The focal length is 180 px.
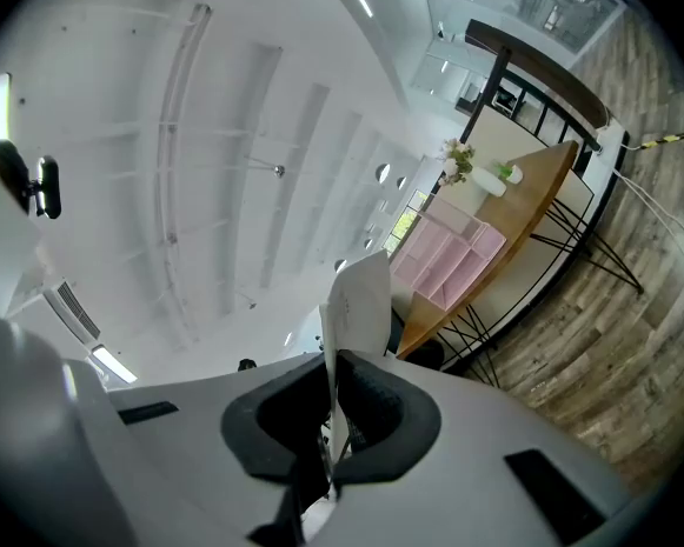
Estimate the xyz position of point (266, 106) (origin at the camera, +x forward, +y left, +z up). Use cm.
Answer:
(188.6, 111.2, 248.2)

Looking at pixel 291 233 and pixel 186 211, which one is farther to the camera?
pixel 291 233

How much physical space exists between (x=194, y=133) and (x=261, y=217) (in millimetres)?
2056

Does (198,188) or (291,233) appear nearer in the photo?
(198,188)

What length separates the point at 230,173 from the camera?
222.1 centimetres

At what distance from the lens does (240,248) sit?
3.358m

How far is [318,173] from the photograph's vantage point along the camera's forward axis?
12.961 ft

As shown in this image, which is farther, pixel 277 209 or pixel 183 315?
pixel 277 209

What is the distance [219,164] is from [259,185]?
898 millimetres

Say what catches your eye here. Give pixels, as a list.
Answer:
- notebook (359, 306)

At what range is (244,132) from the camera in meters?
1.915

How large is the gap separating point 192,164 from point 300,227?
3.201 m

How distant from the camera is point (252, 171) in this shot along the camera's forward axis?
251.1cm

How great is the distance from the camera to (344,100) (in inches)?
109.45

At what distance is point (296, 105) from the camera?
7.469 feet

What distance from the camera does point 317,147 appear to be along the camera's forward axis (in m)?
3.333

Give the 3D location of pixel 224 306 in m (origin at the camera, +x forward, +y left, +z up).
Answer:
(3.925, 2.924, -0.856)

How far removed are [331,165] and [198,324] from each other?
5.029 m
